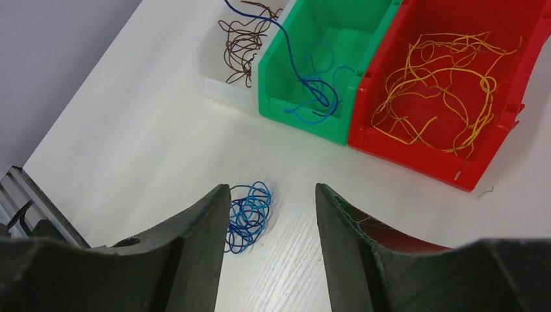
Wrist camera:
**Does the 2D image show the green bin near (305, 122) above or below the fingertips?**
above

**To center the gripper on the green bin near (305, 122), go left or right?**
right

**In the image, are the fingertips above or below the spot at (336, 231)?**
above

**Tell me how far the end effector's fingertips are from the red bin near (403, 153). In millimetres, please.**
171 millimetres

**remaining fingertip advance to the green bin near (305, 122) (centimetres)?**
15.1 centimetres

